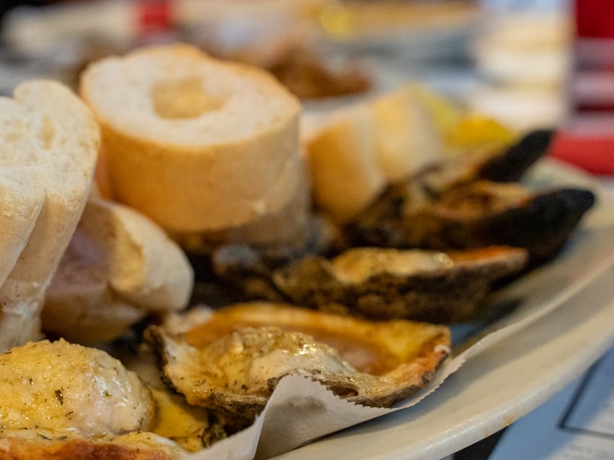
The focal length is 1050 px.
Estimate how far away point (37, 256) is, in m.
0.278
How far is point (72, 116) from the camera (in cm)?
30.2
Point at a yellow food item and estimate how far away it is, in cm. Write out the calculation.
Position in the image: (478, 133)
Endpoints: (442, 135), (514, 133)
Span in the image = √((514 - 442)² + (135 - 133)²) = 72 px
Physical span ≈ 2.9 cm
Depth = focal length · physical span / span in the image = 1050 · 2.9 / 72 = 42.3 cm
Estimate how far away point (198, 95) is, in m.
0.355
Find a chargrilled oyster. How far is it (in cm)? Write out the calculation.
Position in the image: (377, 279)
Endpoints: (222, 279), (519, 271)
Span in the image = √((519 - 222)² + (279 - 271)²) = 297 px
Physical span ≈ 9.0 cm
Depth = focal length · physical span / span in the image = 1050 · 9.0 / 297 = 31.8 cm
